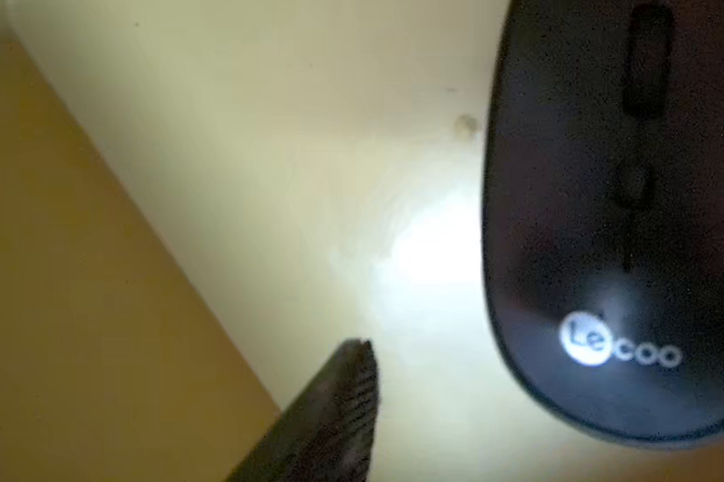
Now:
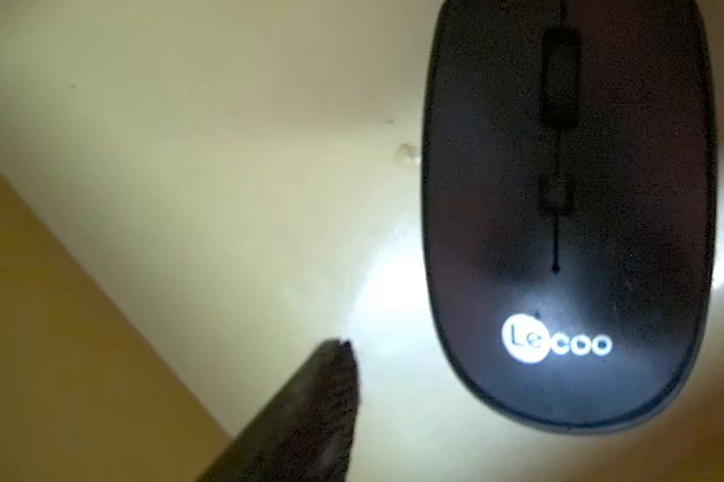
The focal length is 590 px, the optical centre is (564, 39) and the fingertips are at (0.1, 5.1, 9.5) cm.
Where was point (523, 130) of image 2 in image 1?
[602, 113]
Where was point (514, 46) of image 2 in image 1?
[598, 21]
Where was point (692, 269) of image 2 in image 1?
out of view
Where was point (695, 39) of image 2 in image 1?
out of view
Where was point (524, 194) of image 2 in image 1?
[597, 183]
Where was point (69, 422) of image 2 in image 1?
[116, 370]
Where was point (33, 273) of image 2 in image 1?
[90, 213]
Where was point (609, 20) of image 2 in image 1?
[707, 1]
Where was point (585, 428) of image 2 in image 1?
[640, 441]
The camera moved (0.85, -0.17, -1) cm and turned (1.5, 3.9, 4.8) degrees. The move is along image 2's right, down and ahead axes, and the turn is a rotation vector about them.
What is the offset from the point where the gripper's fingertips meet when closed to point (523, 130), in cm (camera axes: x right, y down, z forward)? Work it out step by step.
Match in image 1: (602, 113)
Lens distortion: small
Without the rotation = (602, 113) rotated by (-1.5, -3.9, -4.8) degrees = (569, 127)
Parallax in x = 569 - 523 = 46 px
Pixels from centre = 569 - 564 = 5 px
Depth = (focal length * move right - pixels from centre * move ahead) / parallax = (590 * 0.85 - 5 * (-1)) / 46 = (501.5 - (-5)) / 46 = 506.5 / 46 = 11.0 cm
Right of the camera = (x - centre x) * depth / focal length = (523 - 564) * 11.0 / 590 = -0.8 cm
Down from the camera = (y - centre y) * depth / focal length = (130 - 39) * 11.0 / 590 = 1.7 cm
From the fingertips = (right, down, depth) - fingertips = (-0.8, 1.7, 11.0) - (0.1, 5.1, 9.5) = (-0.9, -3.4, 1.5) cm
Would closing now pinch that exact spot? no
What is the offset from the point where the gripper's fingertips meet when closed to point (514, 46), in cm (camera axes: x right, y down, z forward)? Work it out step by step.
Match in image 1: (598, 21)
Lens distortion: small
Without the rotation = (598, 21) rotated by (-1.5, -3.9, -4.8) degrees = (557, 35)
Parallax in x = 557 - 514 = 43 px
Pixels from centre = 557 - 564 = -7 px
Depth = (focal length * move right - pixels from centre * move ahead) / parallax = (590 * 0.85 - (-7) * (-1)) / 43 = (501.5 - 7) / 43 = 494.5 / 43 = 11.5 cm
Right of the camera = (x - centre x) * depth / focal length = (514 - 564) * 11.5 / 590 = -1.0 cm
Down from the camera = (y - centre y) * depth / focal length = (46 - 39) * 11.5 / 590 = 0.1 cm
From the fingertips = (right, down, depth) - fingertips = (-1.0, 0.1, 11.5) - (0.1, 5.1, 9.5) = (-1.1, -5.0, 2.0) cm
Would closing now pinch that exact spot? no
